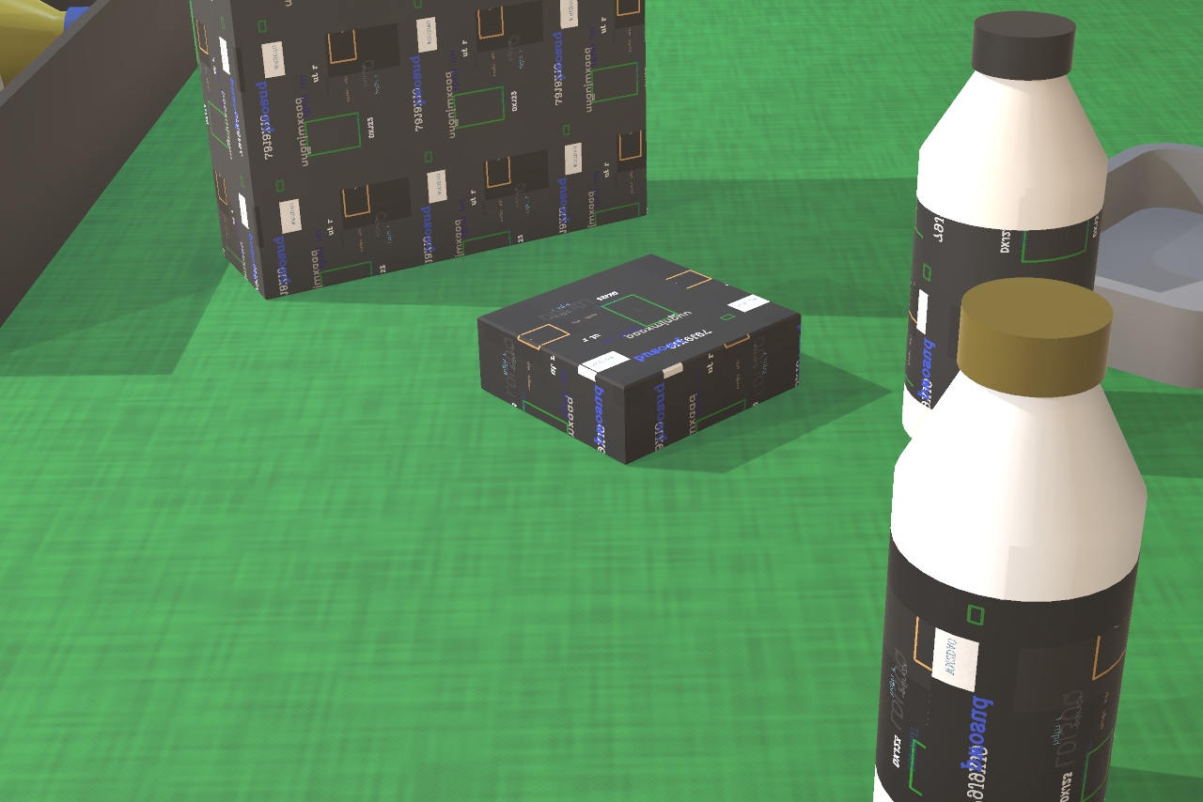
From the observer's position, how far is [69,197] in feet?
2.498

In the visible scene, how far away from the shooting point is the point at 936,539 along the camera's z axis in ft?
1.185

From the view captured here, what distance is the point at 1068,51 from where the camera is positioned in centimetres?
52.3

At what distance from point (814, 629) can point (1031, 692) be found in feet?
0.407

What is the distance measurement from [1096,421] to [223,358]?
1.249 ft

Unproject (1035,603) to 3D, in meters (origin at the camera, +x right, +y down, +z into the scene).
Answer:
(0.088, 0.041, 0.357)

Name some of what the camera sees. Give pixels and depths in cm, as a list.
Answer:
- box [639,355]: 57.9 cm

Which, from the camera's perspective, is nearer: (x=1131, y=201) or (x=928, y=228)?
(x=928, y=228)

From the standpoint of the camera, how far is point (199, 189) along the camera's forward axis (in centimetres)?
81.1

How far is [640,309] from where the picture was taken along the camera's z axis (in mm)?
611

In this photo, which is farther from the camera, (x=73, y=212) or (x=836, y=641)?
(x=73, y=212)

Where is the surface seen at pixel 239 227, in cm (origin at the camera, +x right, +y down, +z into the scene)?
(-14.5, -6.9, 70.4)

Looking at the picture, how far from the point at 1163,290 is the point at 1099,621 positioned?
34.7 centimetres

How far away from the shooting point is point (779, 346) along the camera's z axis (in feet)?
1.982

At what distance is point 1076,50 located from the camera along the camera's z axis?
980 mm

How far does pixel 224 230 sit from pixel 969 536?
448 mm

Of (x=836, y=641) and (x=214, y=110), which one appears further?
(x=214, y=110)

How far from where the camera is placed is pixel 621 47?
2.391 feet
